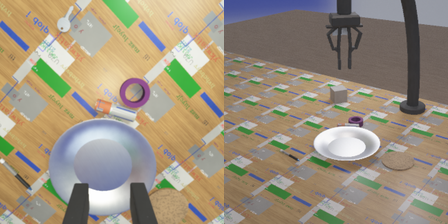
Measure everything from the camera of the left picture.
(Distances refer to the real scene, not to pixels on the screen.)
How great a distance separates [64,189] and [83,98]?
0.578 ft

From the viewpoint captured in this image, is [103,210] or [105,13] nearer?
[105,13]

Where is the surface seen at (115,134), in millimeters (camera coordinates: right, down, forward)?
(6, 41, 295)

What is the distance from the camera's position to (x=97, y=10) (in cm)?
26.0

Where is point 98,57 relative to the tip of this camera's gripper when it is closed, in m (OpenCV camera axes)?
(-0.021, -0.137, 0.183)

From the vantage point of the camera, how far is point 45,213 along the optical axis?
13.40 inches

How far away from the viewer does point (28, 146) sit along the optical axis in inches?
12.11

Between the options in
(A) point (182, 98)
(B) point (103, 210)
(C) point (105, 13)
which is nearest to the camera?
(C) point (105, 13)

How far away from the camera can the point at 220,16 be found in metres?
0.27

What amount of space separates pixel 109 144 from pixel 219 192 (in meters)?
0.24

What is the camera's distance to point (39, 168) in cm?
31.8

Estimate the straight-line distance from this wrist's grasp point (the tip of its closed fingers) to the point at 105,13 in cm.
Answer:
26.3

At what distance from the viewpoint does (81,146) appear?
30.5 cm

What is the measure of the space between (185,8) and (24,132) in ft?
1.12

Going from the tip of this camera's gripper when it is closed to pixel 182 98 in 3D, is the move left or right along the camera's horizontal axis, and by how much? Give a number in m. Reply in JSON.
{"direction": "right", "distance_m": 0.125}

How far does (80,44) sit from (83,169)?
0.737ft

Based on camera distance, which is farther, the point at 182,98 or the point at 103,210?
the point at 103,210

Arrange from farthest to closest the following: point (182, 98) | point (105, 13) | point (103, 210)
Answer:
point (103, 210)
point (182, 98)
point (105, 13)

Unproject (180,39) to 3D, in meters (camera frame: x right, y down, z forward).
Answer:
(0.111, -0.117, 0.272)

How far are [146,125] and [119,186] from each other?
132 mm

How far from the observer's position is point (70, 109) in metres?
0.29

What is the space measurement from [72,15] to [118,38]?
0.08 m

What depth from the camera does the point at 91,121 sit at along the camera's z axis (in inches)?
10.98

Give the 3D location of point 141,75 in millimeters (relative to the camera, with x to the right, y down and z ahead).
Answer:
(50, -62, 283)

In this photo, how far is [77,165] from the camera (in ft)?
1.03

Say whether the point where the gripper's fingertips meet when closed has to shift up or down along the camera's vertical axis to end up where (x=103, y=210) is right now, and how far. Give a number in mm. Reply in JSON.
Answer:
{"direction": "down", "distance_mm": 143}

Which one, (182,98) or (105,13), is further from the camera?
(182,98)
